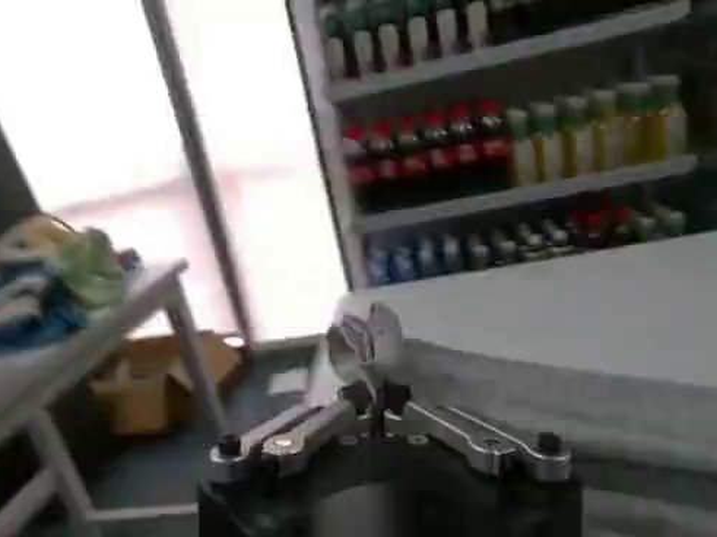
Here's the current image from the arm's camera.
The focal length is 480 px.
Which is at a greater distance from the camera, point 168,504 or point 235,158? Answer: Point 235,158, it's more distant.
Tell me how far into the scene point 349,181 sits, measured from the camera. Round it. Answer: Depth: 1.4 meters.
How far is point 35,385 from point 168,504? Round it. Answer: Best guess: 1.0 meters.
